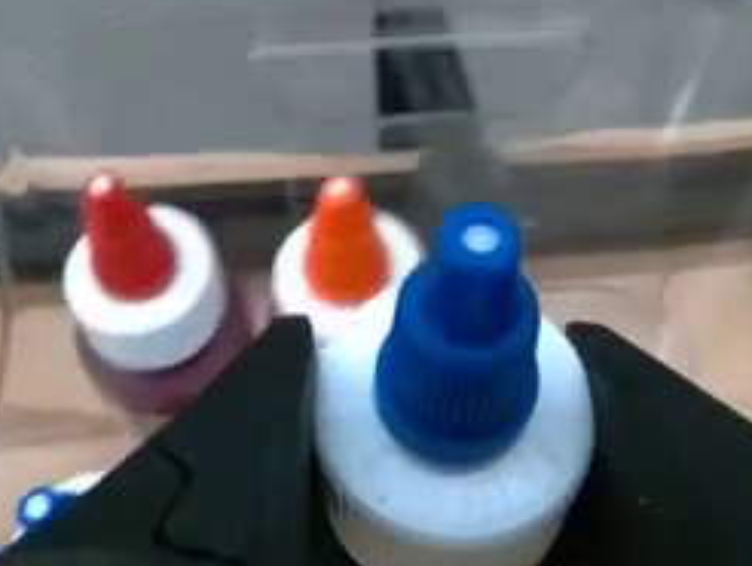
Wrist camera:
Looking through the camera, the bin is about 294 millimetres away.
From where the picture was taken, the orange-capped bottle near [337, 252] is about 164 millimetres away.
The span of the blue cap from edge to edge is 12 millimetres.
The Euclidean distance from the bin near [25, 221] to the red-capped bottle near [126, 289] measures 133 millimetres.
